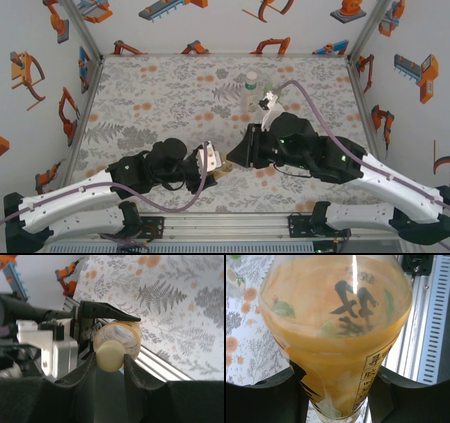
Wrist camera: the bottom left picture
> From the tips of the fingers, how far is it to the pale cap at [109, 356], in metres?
around 0.013 m
